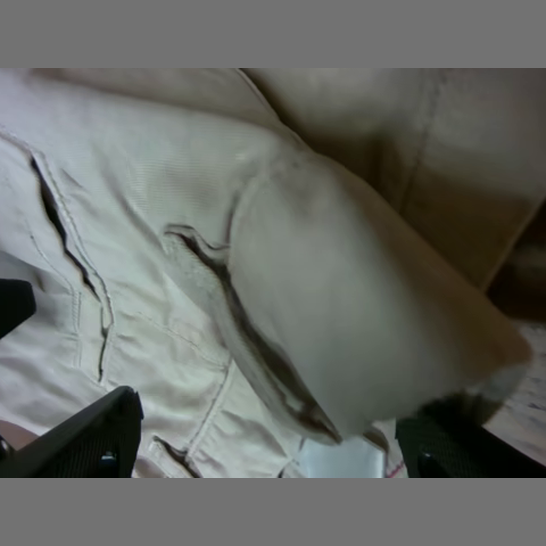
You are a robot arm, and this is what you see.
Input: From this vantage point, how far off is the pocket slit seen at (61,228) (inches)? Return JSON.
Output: {"estimate_in": 5.8}
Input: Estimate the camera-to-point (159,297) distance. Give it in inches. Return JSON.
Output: {"estimate_in": 5.4}
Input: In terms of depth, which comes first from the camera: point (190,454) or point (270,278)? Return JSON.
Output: {"estimate": "point (270,278)"}
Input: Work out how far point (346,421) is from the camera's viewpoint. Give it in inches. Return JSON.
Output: {"estimate_in": 3.5}
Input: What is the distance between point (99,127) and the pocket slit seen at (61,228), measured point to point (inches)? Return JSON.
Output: {"estimate_in": 2.1}
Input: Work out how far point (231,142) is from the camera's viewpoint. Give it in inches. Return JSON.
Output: {"estimate_in": 3.8}
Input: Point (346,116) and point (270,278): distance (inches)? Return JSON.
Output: {"estimate_in": 1.9}
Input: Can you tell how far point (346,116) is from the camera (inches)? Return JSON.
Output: {"estimate_in": 3.9}
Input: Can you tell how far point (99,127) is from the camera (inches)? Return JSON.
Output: {"estimate_in": 4.6}
